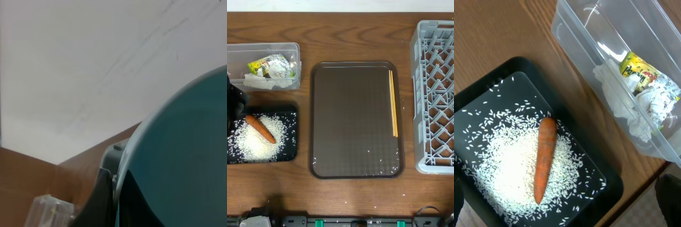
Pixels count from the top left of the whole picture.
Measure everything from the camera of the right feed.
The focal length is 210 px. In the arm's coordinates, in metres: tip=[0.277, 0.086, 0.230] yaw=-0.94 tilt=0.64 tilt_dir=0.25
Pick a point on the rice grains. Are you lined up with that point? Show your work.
Rice grains: at (506, 170)
Going straight down, the gripper lands at: (517, 153)
Gap right in the image ≈ -0.015 m
Gap up in the image ≈ -0.025 m
Image right, in the arm's axes = (cos(yaw), sin(yaw)) = (cos(-0.94), sin(-0.94)) = (0.590, -0.808)
Image up, in the arm's axes = (-sin(yaw), cos(yaw)) = (0.808, 0.590)
Move = gap right × image right + gap up × image up = -0.015 × (0.590, -0.808) + (-0.025) × (0.808, 0.590) = (-0.029, -0.003) m
New position = tip + move = (0.277, 0.086) + (-0.029, -0.003) = (0.248, 0.083) m
Distance to move = √((-0.029)² + (-0.003)²) = 0.029 m
Lined up (within 0.02 m)? 0.029 ≥ 0.02, so no
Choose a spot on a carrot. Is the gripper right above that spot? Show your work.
Carrot: at (543, 157)
Going straight down, the gripper lands at: (517, 153)
Gap right in the image ≈ 0.038 m
Gap up in the image ≈ -0.004 m
Image right, in the arm's axes = (cos(yaw), sin(yaw)) = (cos(-0.94), sin(-0.94)) = (0.590, -0.808)
Image up, in the arm's axes = (-sin(yaw), cos(yaw)) = (0.808, 0.590)
Move = gap right × image right + gap up × image up = 0.038 × (0.590, -0.808) + (-0.004) × (0.808, 0.590) = (0.019, -0.033) m
New position = tip + move = (0.277, 0.086) + (0.019, -0.033) = (0.296, 0.053) m
Distance to move = √(0.019² + (-0.033)²) = 0.038 m
Lined up (within 0.02 m)? 0.038 ≥ 0.02, so no
